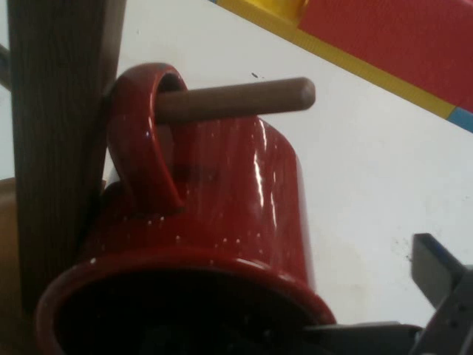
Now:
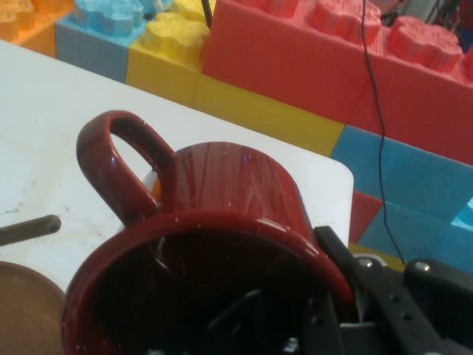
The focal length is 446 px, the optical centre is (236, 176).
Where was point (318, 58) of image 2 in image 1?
[446, 21]
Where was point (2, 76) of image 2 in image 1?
out of view
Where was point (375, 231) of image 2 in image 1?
hidden
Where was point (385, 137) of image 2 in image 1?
out of view
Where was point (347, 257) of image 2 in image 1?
on the gripper
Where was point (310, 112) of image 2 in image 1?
[418, 86]
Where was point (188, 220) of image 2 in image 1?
moved
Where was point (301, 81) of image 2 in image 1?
[417, 48]
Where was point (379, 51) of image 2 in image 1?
out of view
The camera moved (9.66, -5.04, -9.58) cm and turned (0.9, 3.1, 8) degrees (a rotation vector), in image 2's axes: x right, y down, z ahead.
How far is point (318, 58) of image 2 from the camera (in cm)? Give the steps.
Match in image 1: (446, 21)
Lens distortion: small
Without the rotation = (446, 21) rotated by (-0.9, -3.1, -8) degrees = (394, 7)
Parallax in x = 394 - 318 = 76 px
Pixels from centre = 394 - 236 = 158 px
Depth = (focal length * move right - pixels from centre * move ahead) / parallax = (446 * 9.66 - 158 * (-9.58)) / 76 = (4308.36 - (-1513.64)) / 76 = 5822 / 76 = 76.6 cm
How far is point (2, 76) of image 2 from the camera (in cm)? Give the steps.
Match in image 1: out of view, so can't triangulate
Estimated depth ~ 56.7 cm
